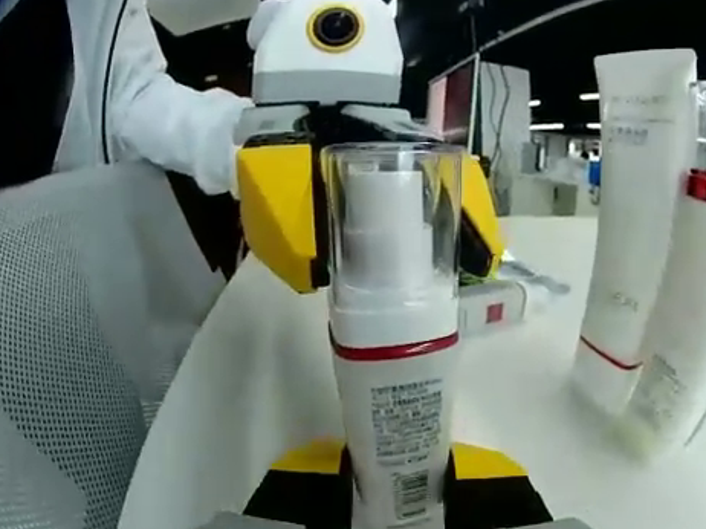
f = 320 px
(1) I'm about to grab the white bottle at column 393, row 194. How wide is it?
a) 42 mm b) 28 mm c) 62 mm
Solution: b
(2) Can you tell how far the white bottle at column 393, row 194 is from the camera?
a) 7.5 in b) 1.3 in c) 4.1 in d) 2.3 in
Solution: d
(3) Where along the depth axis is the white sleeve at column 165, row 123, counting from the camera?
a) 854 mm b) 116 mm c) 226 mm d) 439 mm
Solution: c
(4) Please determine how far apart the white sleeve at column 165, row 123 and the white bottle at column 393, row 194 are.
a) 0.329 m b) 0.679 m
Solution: a
